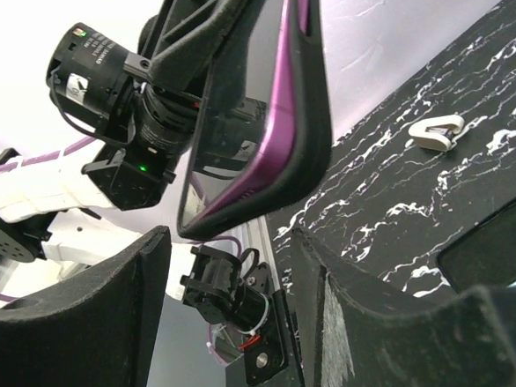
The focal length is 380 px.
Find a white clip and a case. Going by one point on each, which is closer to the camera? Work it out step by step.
White clip: at (436, 130), depth ≈ 52.1 cm
Case: at (307, 140), depth ≈ 8.9 cm
Depths: 8.9 < 52.1
Closer: case
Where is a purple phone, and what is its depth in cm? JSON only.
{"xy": [281, 80], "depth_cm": 9.4}
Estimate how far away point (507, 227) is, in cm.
38.9
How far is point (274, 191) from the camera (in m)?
0.092
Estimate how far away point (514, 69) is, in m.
0.512
